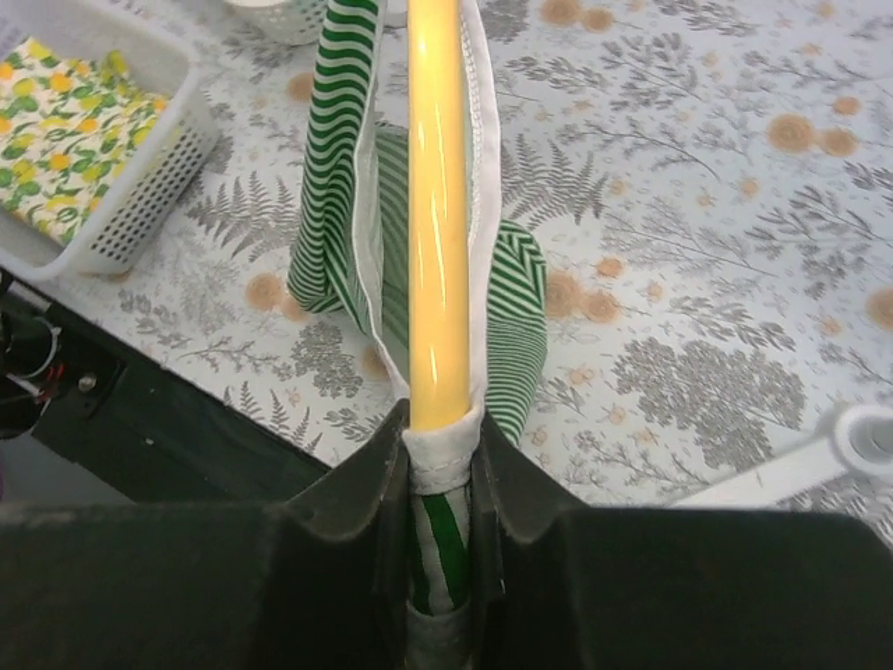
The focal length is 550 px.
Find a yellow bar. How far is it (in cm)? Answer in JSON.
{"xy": [438, 212], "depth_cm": 10.5}
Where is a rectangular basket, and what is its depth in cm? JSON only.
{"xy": [81, 28], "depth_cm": 58.8}
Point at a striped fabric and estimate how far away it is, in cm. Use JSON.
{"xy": [509, 328], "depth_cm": 42.4}
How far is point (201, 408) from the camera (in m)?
0.541
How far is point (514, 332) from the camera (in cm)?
42.5
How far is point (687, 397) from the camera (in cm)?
46.6
